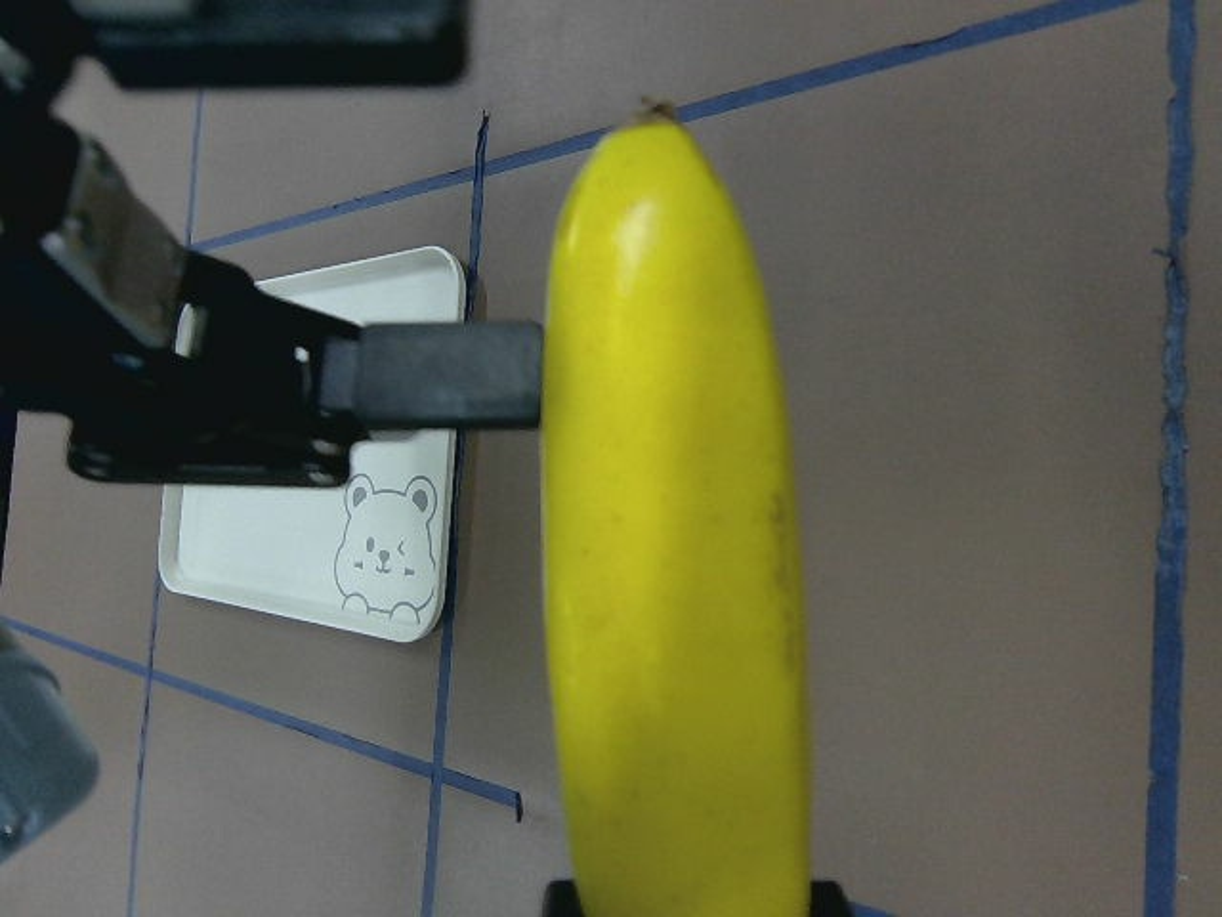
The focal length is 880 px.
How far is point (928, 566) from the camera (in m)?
0.388
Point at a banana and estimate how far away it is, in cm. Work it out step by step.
Pixel: (673, 568)
Opposite edges: (544, 520), (796, 510)
Size in pixels = sqrt((796 - 544)**2 + (520 - 510)**2) = 252 px
Actual size ~ 3.9 cm
Distance from the camera = focal length * actual size / size in pixels = 880 * 3.9 / 252 = 13.6 cm
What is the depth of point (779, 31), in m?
0.457
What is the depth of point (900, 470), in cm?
39.9
